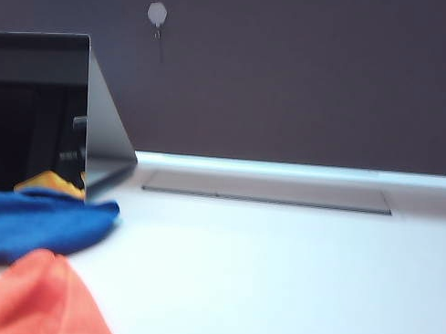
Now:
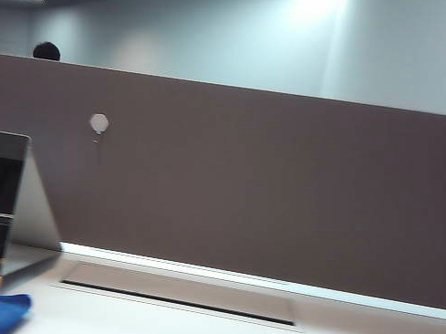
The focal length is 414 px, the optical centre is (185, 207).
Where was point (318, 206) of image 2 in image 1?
[416, 81]
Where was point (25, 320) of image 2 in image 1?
[115, 226]
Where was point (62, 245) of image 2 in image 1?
[136, 153]
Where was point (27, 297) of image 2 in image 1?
[114, 203]
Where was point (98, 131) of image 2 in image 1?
[157, 24]
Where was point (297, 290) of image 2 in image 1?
[390, 180]
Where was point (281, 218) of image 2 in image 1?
[371, 100]
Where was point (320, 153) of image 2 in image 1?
[419, 16]
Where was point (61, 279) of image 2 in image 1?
[141, 187]
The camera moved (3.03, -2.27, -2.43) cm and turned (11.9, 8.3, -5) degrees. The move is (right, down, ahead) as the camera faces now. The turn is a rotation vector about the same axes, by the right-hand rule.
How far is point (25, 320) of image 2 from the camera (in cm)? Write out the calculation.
Match in image 1: (115, 226)
Lens distortion: small
With the camera's turn undone = (115, 226) rotated by (-11.9, -8.3, 5) degrees = (42, 307)
Shift in x = 42 - 25 = 17 px
Pixels from centre = 42 - 185 = -143 px
Depth = (focal length × move right - pixels from centre × move ahead) / shift = (414 × 3.03 - (-143) × (-2.43)) / 17 = (1254.42 - 347.49) / 17 = 906.93 / 17 = 53.3 cm
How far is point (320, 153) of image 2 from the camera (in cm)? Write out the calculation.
Match in image 1: (419, 16)
Lens distortion: small
With the camera's turn undone = (419, 16) rotated by (-11.9, -8.3, 5) degrees = (344, 137)
Shift in x = 344 - 320 = 24 px
Pixels from centre = 344 - 185 = 159 px
Depth = (focal length × move right - pixels from centre × move ahead) / shift = (414 × 3.03 - 159 × (-2.43)) / 24 = (1254.42 - (-386.37)) / 24 = 1640.79 / 24 = 68.4 cm
